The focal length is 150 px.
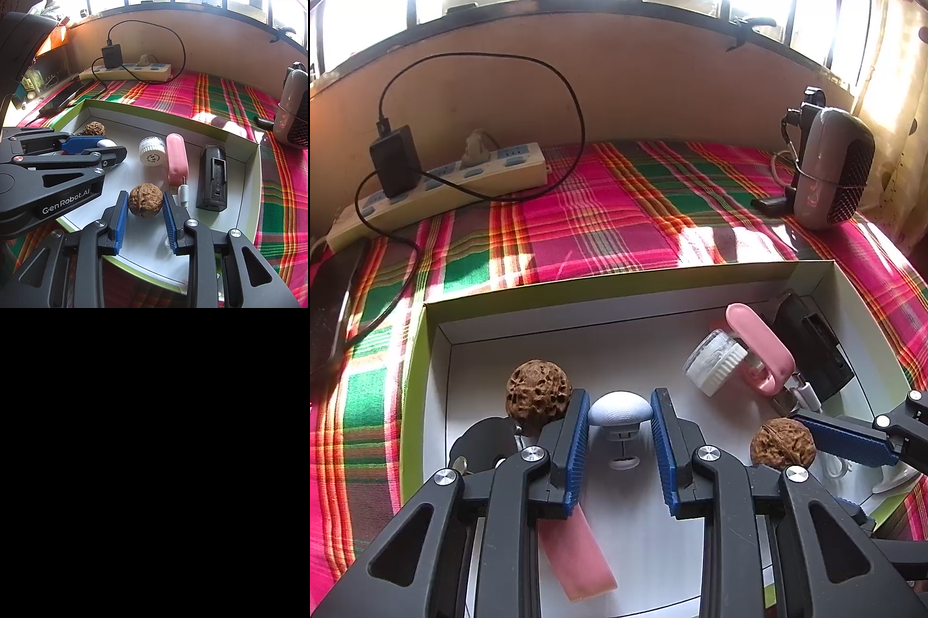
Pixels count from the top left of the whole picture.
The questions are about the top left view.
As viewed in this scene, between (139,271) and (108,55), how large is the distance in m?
0.425

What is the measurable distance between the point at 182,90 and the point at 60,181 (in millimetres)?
281

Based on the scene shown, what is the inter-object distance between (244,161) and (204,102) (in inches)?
5.63

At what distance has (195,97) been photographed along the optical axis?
260mm

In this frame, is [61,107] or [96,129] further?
[61,107]

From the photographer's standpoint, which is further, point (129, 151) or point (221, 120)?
point (221, 120)

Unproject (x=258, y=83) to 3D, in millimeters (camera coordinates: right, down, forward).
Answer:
(314, -212, 312)

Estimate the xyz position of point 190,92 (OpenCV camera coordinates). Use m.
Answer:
(0.075, -0.125, 0.272)

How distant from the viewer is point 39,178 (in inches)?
2.26

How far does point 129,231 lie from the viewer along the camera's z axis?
0.368 ft

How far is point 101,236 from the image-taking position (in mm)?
67

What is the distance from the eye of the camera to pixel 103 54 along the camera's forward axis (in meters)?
0.303

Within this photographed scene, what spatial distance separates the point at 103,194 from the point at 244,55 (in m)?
0.457

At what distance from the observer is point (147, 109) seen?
165 mm

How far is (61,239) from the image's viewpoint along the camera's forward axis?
0.184ft

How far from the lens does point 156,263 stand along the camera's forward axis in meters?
0.094
